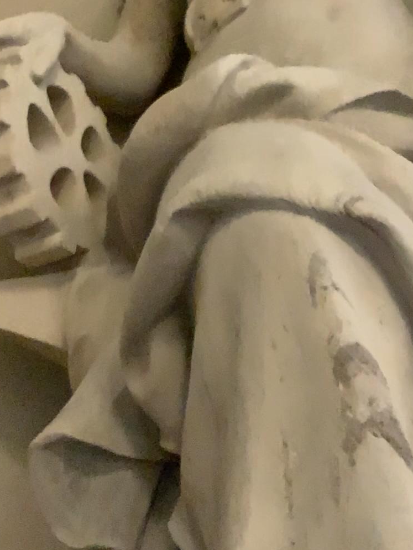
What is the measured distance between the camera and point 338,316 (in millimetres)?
1081

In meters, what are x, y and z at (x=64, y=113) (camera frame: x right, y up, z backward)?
(-0.32, 0.37, -2.01)

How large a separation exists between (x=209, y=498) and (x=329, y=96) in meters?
0.76

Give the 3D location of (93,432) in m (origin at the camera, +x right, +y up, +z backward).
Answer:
(-0.20, -0.28, -1.61)

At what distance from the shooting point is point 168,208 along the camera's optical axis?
132cm

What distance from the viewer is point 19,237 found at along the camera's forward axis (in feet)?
5.94

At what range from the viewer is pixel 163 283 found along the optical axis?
4.46ft

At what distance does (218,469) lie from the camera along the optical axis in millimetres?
1213

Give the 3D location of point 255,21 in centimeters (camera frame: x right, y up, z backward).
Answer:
(11, 59, -205)

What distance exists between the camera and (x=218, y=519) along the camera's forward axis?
1.17m

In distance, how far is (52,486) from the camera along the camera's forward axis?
5.22ft

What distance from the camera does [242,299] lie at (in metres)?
1.16

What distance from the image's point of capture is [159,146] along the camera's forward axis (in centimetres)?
160

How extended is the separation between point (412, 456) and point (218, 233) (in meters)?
0.41

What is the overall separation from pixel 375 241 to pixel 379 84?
64 centimetres
